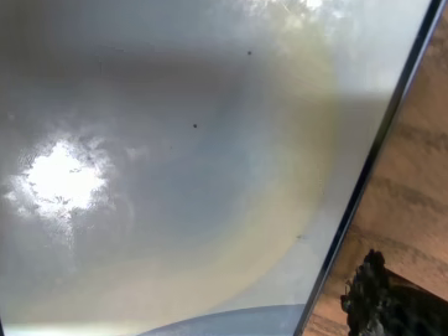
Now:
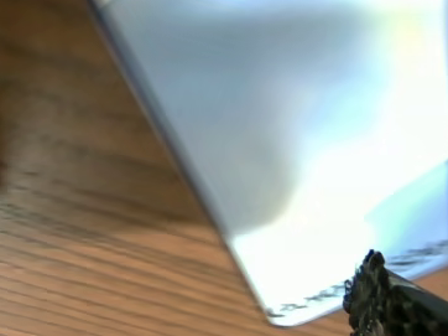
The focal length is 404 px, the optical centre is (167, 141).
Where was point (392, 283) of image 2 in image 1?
on the gripper
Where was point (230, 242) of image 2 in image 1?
hidden
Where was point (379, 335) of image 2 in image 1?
on the gripper
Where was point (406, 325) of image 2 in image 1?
on the gripper
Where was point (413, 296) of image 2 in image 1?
on the gripper
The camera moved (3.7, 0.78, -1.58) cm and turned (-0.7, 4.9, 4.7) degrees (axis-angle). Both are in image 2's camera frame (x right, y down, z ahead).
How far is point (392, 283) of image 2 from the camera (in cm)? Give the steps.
Match in image 1: it moves with the camera, so can't triangulate
Estimated depth: about 8.4 cm
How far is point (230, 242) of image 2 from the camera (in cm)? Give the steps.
Match in image 1: hidden, so can't triangulate
Estimated depth: about 13.5 cm
